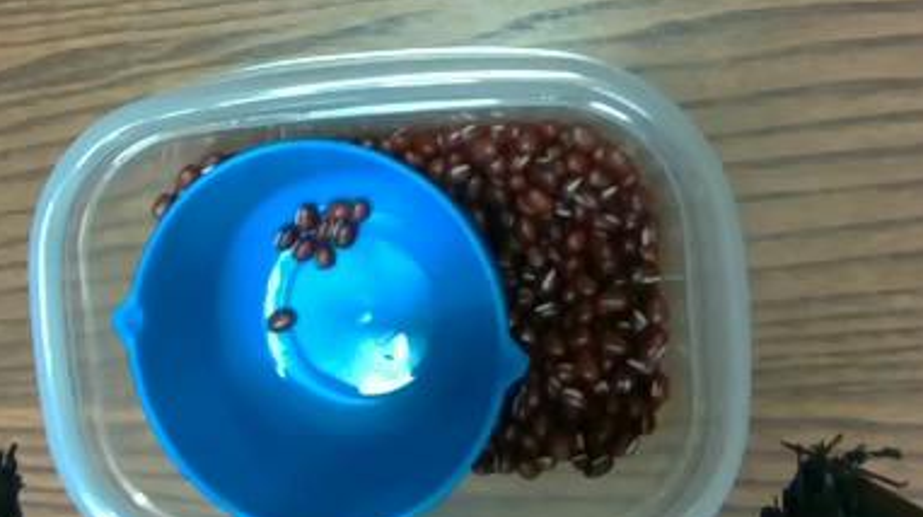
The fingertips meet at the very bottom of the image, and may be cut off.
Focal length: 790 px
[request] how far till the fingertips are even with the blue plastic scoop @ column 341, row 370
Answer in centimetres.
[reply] The blue plastic scoop @ column 341, row 370 is 11.0 centimetres ahead.
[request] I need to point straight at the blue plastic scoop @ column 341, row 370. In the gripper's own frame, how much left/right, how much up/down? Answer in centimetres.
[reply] It's 1.9 centimetres left and 6.2 centimetres down in the gripper's frame.
